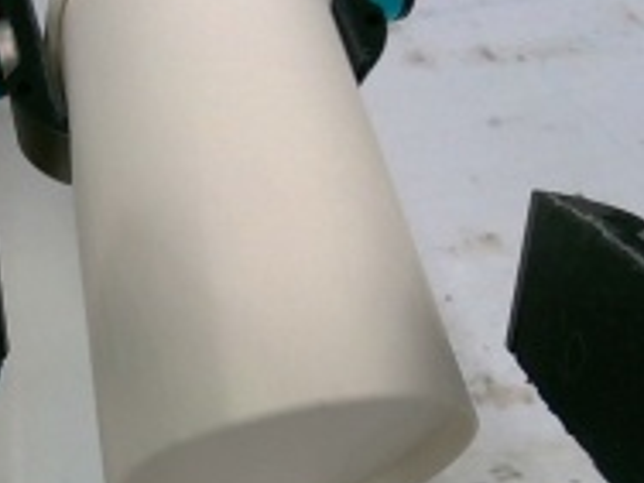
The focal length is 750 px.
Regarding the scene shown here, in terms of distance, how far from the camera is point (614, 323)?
0.258 feet

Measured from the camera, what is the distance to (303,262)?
9.2cm

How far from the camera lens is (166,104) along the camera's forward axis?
0.338 ft

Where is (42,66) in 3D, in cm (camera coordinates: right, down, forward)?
(-5.3, -3.4, 13.7)

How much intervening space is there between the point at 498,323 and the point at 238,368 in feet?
0.708

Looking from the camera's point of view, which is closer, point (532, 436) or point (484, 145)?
point (532, 436)

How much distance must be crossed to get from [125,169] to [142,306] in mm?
21

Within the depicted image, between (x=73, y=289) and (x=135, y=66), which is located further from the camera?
(x=73, y=289)

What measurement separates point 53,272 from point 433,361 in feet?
0.752

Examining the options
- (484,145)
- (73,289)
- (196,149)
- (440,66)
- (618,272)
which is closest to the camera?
(618,272)

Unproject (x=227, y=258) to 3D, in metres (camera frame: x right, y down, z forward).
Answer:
(-0.012, 0.002, 0.091)

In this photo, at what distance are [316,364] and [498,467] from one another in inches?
6.96

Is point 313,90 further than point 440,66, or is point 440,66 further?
point 440,66

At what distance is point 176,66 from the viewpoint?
0.347ft

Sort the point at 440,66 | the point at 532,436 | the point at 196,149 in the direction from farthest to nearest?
the point at 440,66 > the point at 532,436 > the point at 196,149

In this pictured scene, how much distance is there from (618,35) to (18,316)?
0.360m

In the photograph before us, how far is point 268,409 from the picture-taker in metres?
0.082

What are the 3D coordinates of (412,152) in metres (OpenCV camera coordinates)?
(0.040, -0.041, 0.360)

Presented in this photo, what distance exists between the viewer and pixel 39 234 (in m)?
0.303

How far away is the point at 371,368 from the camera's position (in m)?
0.087

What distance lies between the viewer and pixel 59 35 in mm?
140

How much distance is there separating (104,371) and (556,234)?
57mm

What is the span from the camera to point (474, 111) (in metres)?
0.387
